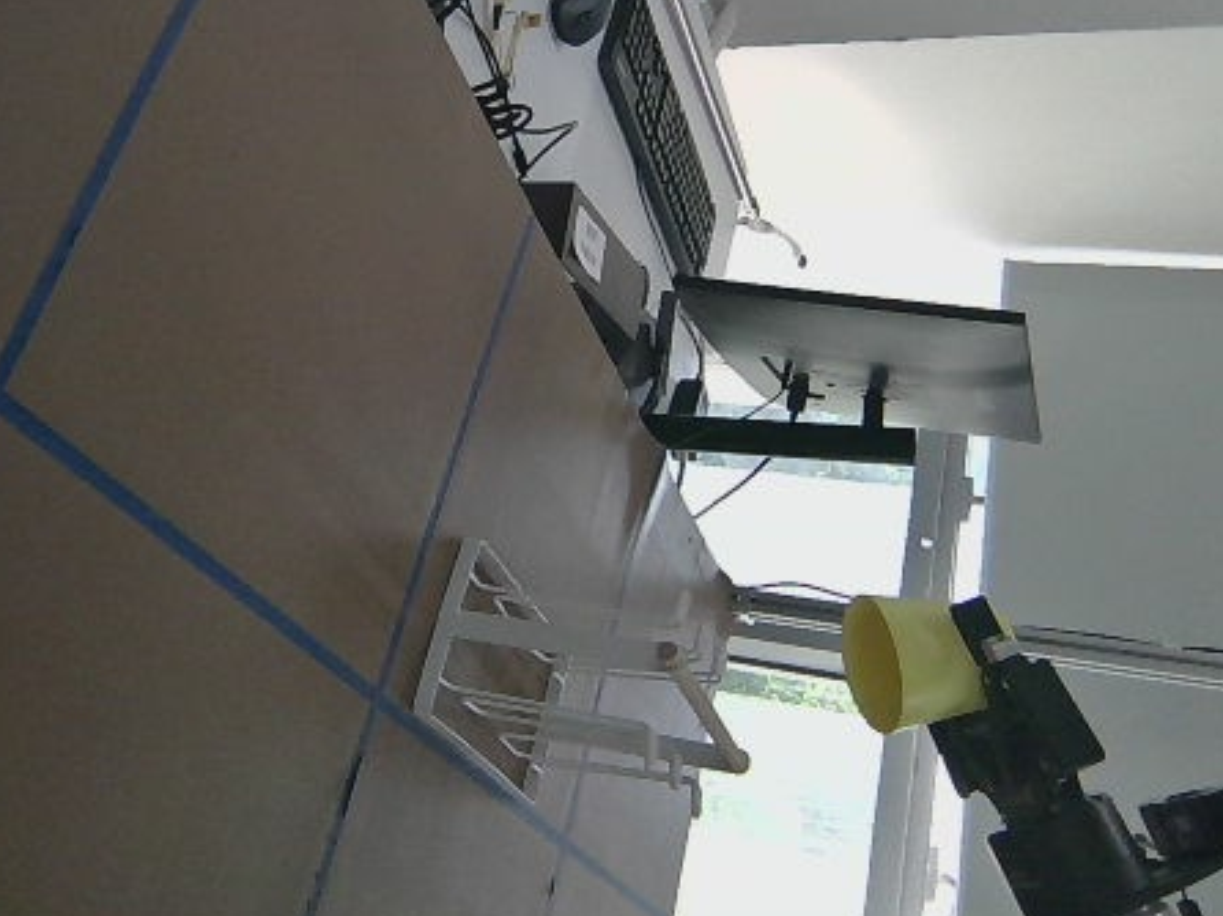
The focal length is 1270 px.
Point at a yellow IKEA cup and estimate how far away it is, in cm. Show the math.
Pixel: (900, 667)
Edges: (893, 598), (926, 723)
Size in pixels = sqrt((926 - 893)**2 + (723 - 598)**2) = 129 px
Actual size ~ 7.6 cm
Distance from the camera = focal length * actual size / size in pixels = 1270 * 7.6 / 129 = 74.8 cm
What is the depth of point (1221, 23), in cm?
217.1
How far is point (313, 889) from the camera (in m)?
0.770
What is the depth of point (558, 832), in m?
1.110
